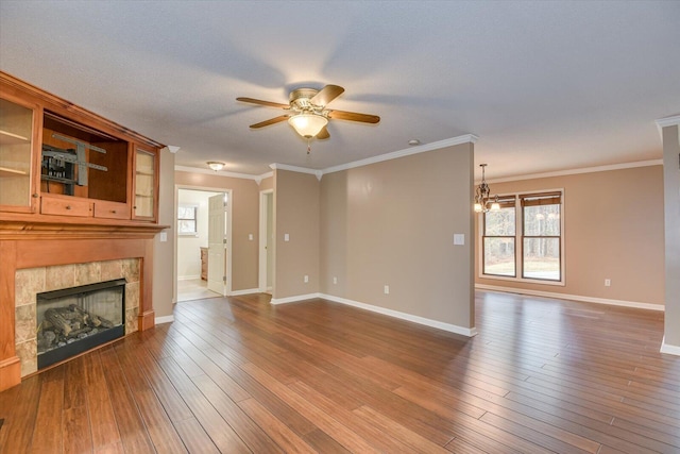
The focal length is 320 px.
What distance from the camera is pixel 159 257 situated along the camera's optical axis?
448 cm

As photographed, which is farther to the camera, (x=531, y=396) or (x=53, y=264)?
(x=53, y=264)

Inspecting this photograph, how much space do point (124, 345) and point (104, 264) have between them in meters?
0.94

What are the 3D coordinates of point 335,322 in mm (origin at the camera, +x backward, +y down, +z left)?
(-4562, 1347, 67)

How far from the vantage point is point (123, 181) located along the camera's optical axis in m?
3.85

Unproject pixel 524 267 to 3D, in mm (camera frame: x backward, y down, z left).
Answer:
(-6910, 861, -3932)

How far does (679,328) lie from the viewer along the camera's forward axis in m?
3.41

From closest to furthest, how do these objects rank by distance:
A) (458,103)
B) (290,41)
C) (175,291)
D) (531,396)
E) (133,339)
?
(290,41) → (531,396) → (458,103) → (133,339) → (175,291)

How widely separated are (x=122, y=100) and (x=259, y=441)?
303cm

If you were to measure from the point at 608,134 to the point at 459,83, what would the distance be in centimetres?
270

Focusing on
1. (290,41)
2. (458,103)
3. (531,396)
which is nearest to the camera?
(290,41)

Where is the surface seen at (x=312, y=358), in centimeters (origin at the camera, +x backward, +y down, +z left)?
(-327, 133, 27)

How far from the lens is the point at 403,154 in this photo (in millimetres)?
4820

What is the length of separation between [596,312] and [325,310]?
4.39 metres

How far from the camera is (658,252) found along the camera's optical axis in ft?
17.5

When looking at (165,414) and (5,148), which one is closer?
(165,414)

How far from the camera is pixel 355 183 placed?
5648 millimetres

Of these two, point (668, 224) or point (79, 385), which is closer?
point (79, 385)

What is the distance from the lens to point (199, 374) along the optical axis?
2883 mm

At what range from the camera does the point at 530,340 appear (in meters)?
3.88

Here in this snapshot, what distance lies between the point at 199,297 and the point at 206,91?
15.1 ft

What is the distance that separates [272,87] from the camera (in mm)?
2648

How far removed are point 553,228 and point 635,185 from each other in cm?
144
